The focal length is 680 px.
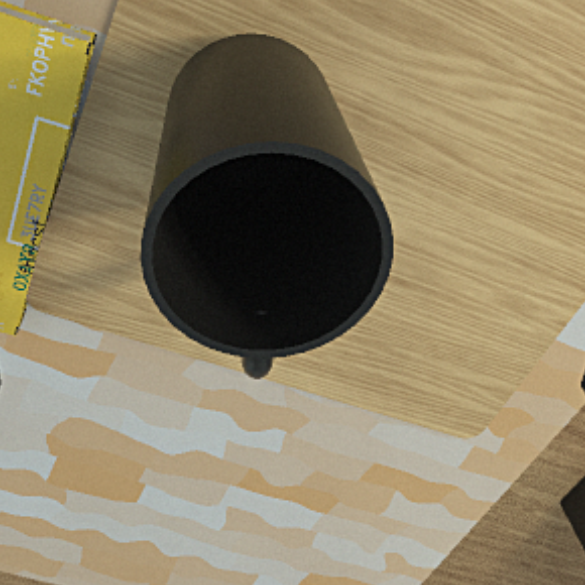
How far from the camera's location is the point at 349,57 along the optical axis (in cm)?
26.5

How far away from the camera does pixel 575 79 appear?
280mm

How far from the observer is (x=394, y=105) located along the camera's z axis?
278 millimetres

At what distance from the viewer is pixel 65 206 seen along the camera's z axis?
289 mm

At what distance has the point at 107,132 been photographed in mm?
272

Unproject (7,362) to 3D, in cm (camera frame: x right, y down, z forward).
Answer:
(-14.2, 3.4, 33.6)

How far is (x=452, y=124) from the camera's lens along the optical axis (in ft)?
0.936

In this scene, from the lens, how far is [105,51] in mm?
253

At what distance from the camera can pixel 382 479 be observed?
40.8 centimetres
